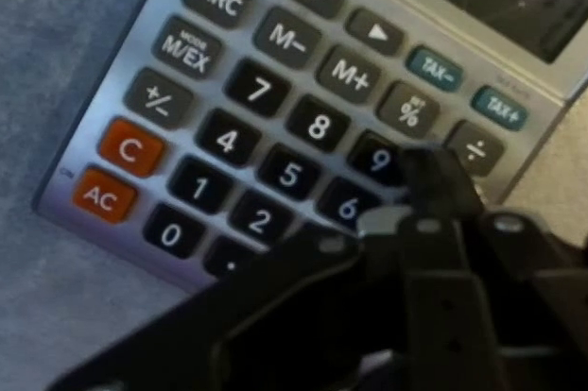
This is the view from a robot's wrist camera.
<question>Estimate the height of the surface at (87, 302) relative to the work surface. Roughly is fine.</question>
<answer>~0 cm</answer>
